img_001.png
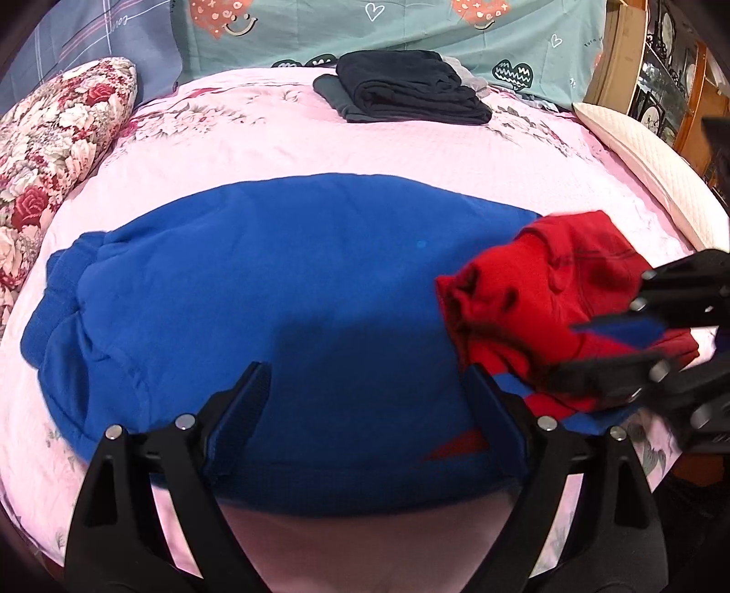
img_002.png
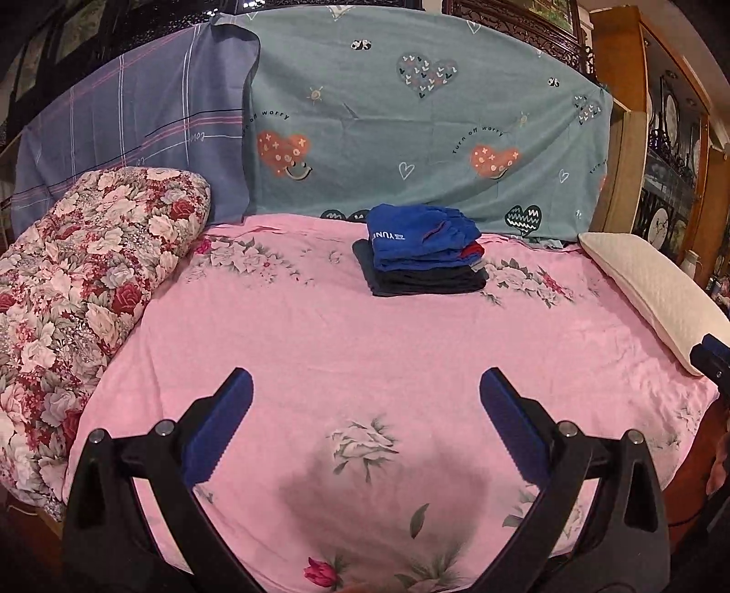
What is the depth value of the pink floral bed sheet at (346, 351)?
40.1 centimeters
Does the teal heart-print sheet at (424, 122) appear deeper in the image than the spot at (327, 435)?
yes
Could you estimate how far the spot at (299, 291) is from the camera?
51.1 centimeters
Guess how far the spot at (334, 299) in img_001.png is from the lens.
13.1 centimeters
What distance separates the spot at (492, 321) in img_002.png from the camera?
47.7 centimeters
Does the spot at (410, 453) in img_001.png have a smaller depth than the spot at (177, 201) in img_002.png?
yes
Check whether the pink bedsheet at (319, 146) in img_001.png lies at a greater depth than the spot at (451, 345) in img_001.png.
yes
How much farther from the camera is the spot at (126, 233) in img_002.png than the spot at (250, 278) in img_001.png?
27.4 centimeters
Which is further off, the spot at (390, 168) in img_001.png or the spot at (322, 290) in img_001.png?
the spot at (390, 168) in img_001.png
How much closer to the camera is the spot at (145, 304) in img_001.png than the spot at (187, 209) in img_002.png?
44.3 centimeters
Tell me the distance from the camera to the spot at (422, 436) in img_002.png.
28.2 centimeters
